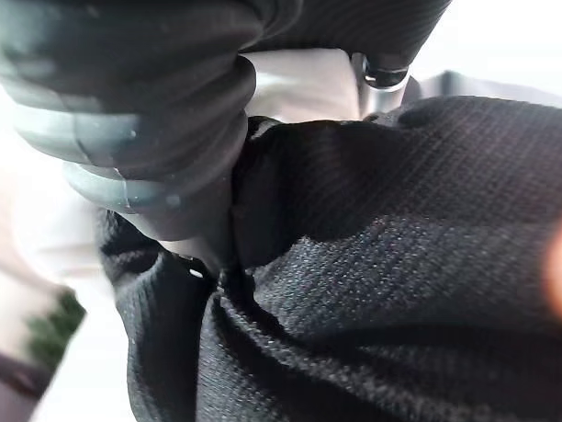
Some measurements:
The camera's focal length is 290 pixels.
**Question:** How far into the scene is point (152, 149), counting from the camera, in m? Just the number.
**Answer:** 0.058

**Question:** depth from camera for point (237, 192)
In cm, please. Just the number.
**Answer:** 6.5

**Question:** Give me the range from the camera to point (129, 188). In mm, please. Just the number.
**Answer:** 63

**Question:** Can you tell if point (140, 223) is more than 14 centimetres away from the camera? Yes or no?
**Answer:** No

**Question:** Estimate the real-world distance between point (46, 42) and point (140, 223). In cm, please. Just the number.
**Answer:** 3.6

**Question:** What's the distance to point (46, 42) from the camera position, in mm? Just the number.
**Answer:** 47

